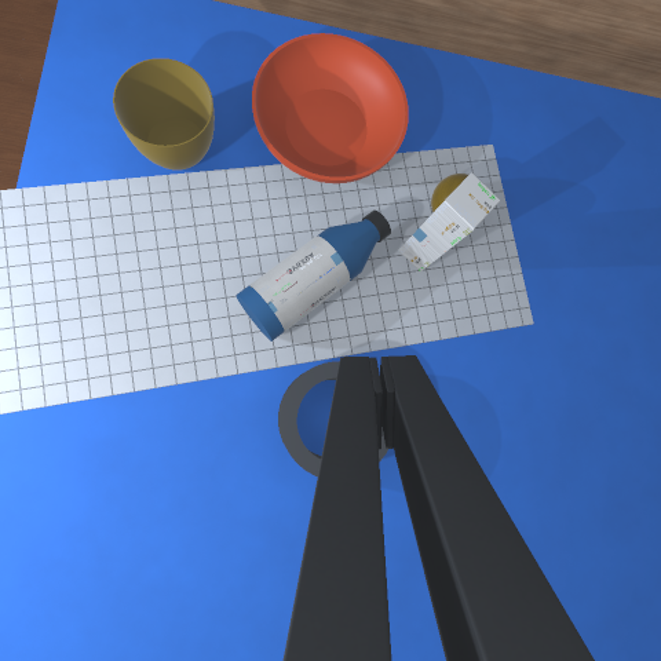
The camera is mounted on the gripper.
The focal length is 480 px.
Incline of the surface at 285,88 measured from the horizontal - 37 deg
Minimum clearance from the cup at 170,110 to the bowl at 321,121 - 38 millimetres
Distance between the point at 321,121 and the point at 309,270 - 189 millimetres
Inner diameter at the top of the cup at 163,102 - 82 millimetres
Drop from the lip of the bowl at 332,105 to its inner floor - 39 millimetres
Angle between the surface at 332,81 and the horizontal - 33 deg
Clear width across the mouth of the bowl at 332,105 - 152 millimetres
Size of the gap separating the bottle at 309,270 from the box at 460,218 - 18 millimetres
